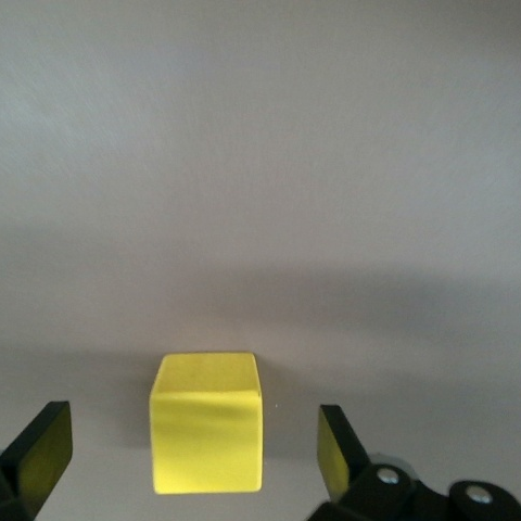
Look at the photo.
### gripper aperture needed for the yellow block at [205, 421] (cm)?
4.9 centimeters

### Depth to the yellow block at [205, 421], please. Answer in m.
0.183 meters

